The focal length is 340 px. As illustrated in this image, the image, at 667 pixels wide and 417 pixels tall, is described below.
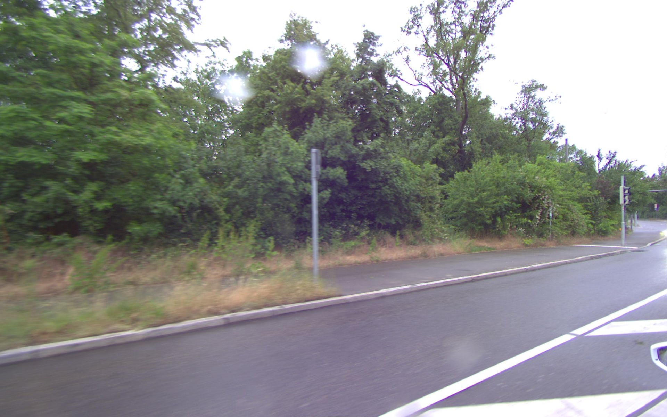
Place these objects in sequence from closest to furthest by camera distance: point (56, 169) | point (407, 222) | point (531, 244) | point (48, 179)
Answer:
1. point (48, 179)
2. point (56, 169)
3. point (407, 222)
4. point (531, 244)

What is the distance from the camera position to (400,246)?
47.3 ft

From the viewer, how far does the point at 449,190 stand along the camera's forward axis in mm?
18831

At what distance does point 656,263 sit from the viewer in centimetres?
1086

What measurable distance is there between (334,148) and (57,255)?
892 centimetres

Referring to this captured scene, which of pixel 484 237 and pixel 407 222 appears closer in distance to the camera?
pixel 407 222

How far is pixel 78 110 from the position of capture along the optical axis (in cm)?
863

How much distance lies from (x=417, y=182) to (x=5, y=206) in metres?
15.1

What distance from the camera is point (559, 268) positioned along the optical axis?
1013 centimetres

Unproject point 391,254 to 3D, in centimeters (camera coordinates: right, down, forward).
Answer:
(217, 163, 1328)

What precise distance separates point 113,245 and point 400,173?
10.6 m

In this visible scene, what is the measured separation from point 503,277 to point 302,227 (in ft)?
24.5

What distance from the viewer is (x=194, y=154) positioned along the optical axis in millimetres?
10851

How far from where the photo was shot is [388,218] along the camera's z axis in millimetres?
15289

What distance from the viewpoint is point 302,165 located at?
1282 cm

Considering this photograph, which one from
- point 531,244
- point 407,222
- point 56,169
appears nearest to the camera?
point 56,169

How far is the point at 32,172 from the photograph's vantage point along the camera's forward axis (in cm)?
1139

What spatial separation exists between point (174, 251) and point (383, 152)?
30.9 feet

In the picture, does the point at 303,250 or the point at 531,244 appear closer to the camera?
the point at 303,250

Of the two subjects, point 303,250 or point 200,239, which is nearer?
point 200,239

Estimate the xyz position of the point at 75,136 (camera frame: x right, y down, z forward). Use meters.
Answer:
(-8.01, -2.22, 10.52)

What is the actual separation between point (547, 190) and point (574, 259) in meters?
6.69

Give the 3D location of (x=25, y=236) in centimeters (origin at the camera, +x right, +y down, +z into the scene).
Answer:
(-817, 65, 898)
